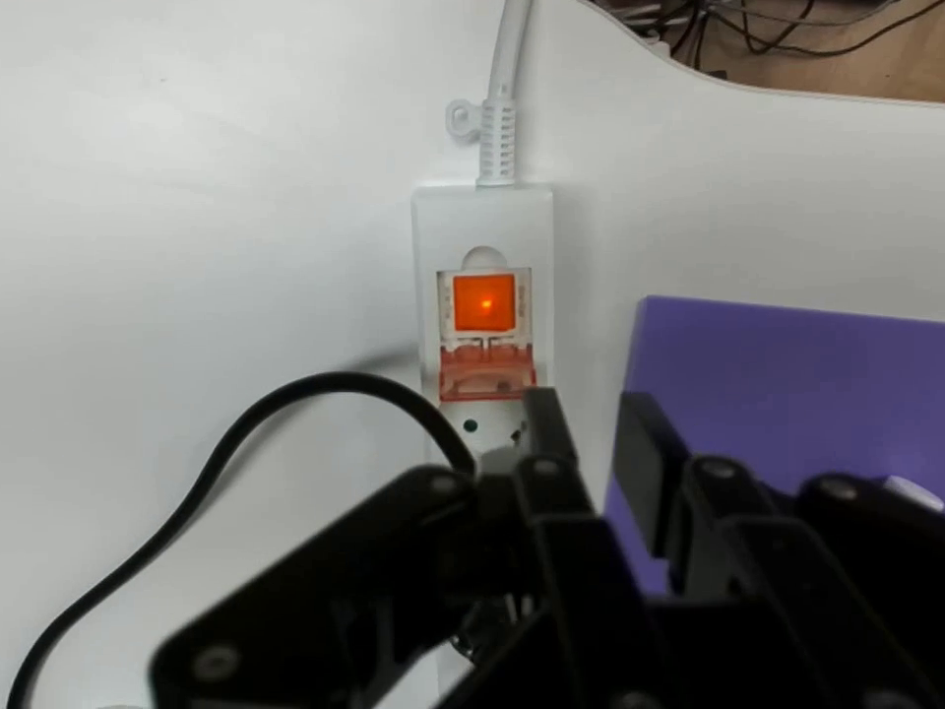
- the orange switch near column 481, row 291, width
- 0.8 in.
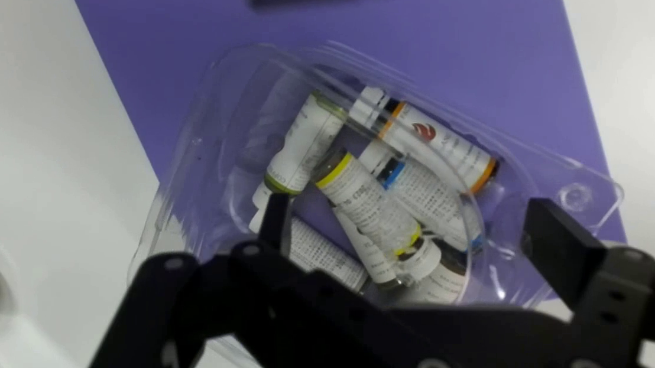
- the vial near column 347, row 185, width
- 0.9 in.
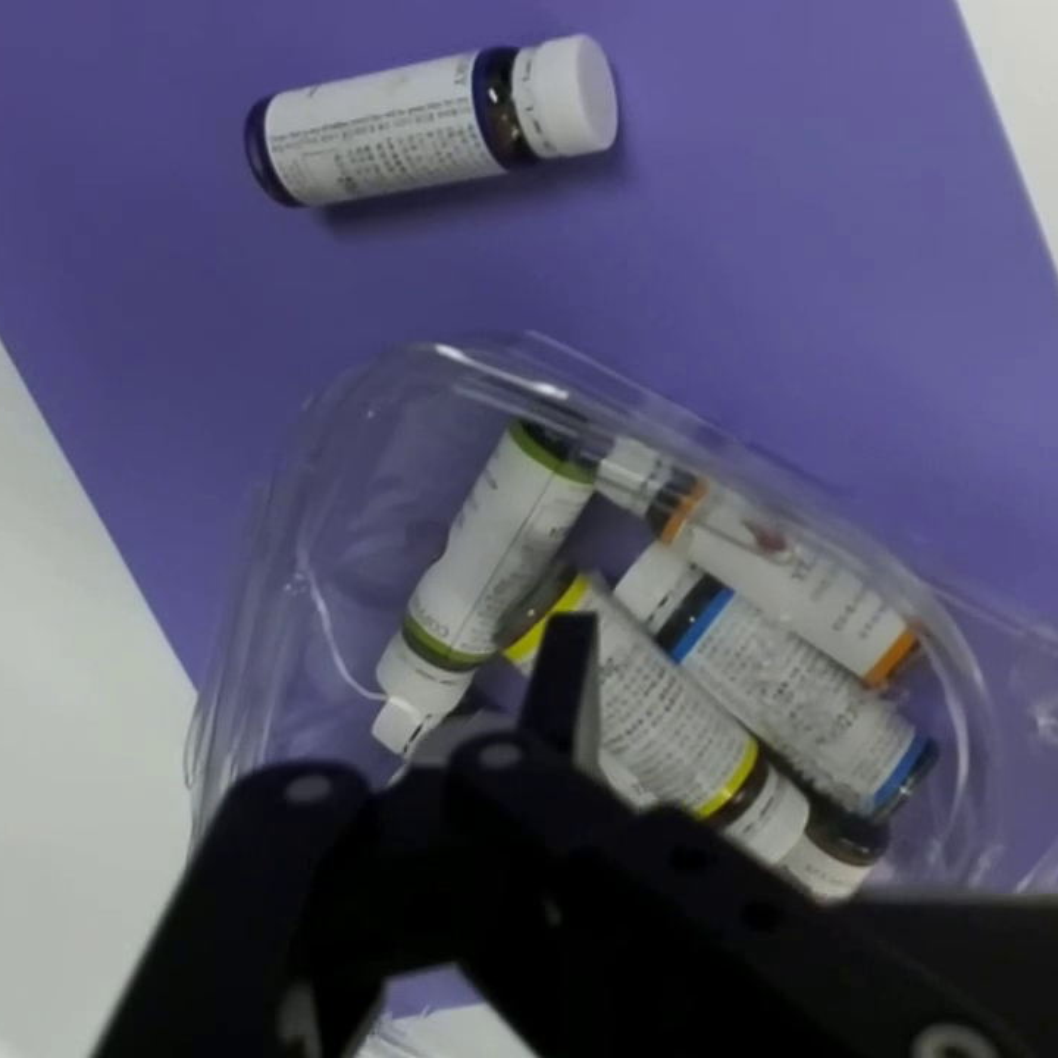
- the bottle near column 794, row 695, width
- 0.9 in.
